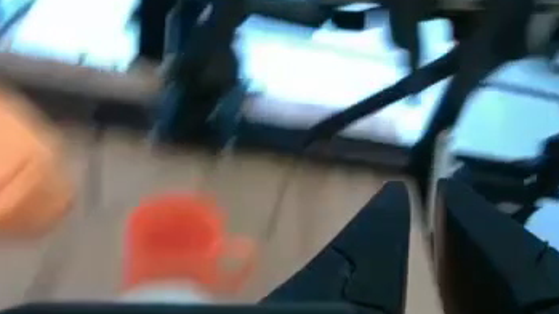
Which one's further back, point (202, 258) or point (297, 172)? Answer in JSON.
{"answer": "point (297, 172)"}

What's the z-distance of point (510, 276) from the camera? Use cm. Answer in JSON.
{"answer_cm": 6.3}

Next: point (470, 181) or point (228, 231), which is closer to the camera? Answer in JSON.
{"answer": "point (228, 231)"}

